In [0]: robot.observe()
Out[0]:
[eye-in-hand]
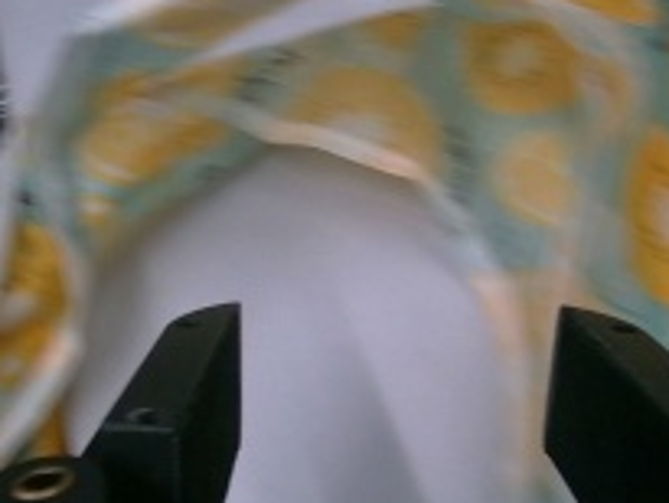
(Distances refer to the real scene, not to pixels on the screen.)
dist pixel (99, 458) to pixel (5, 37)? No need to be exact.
22 centimetres

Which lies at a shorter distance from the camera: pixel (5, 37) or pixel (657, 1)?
pixel (657, 1)

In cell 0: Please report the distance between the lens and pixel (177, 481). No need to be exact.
7 centimetres

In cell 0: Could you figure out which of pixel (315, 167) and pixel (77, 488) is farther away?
pixel (315, 167)

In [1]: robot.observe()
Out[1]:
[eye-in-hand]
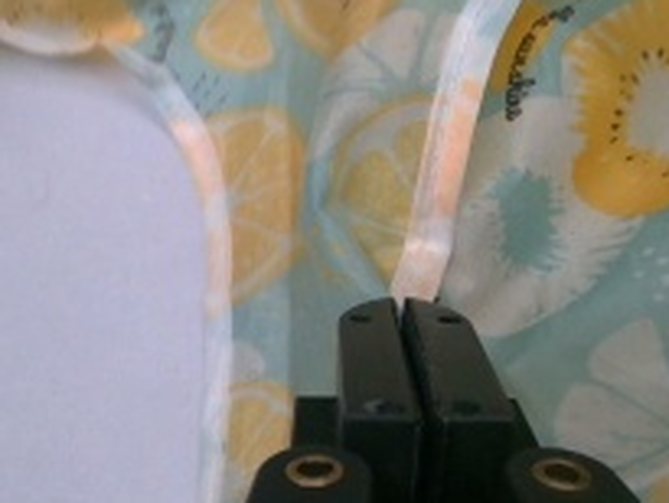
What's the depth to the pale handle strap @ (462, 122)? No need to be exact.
13 centimetres

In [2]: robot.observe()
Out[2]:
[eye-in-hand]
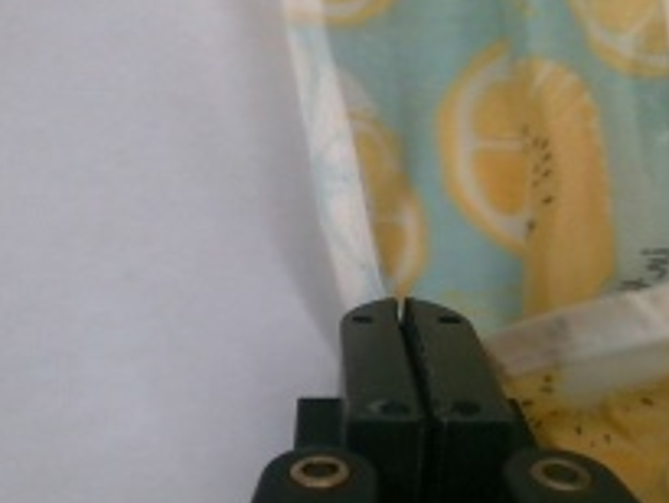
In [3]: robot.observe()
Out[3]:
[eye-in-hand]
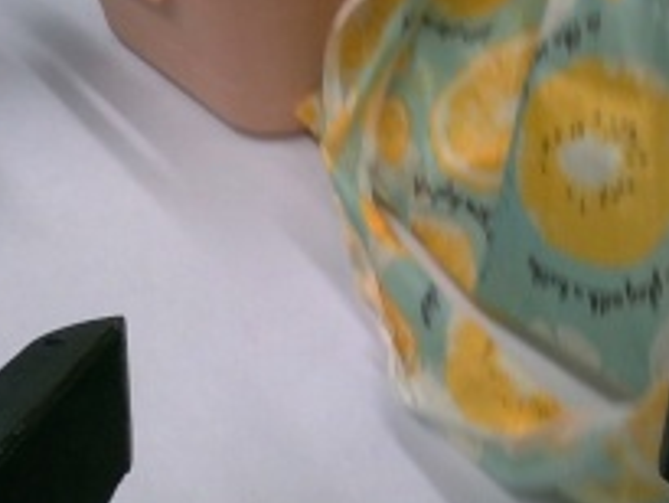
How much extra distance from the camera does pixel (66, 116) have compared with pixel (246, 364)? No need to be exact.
12 centimetres

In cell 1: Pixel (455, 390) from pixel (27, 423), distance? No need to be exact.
10 centimetres

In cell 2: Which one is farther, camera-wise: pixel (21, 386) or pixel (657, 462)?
pixel (21, 386)

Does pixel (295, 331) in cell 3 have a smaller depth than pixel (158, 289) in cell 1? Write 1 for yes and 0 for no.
0

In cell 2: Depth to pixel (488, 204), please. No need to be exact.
11 centimetres

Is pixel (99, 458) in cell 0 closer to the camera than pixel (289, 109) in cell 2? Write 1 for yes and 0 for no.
1

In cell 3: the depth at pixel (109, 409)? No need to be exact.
9 centimetres

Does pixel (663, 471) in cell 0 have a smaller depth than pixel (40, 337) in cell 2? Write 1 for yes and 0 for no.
1

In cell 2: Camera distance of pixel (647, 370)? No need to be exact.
9 centimetres

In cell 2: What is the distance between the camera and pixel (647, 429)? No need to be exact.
9 centimetres

